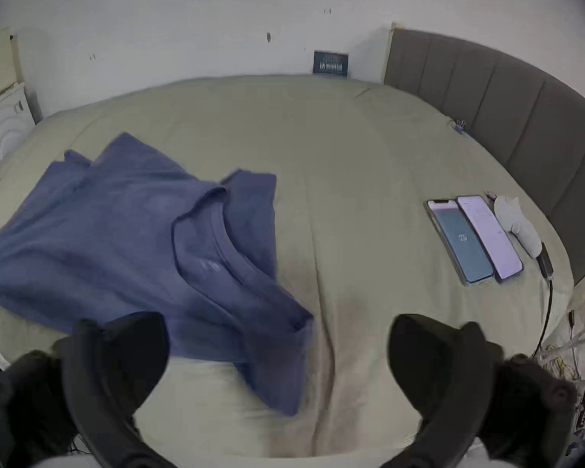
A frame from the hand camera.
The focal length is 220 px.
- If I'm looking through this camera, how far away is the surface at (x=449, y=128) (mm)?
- Around 451 mm.
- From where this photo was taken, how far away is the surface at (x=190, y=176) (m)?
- Estimated at 0.279 m.
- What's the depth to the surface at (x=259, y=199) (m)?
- 0.264 m or so.
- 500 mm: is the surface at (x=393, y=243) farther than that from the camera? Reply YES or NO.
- NO
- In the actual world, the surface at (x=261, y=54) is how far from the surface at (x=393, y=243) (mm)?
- 1033 mm or so.
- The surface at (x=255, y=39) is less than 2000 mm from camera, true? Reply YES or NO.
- YES
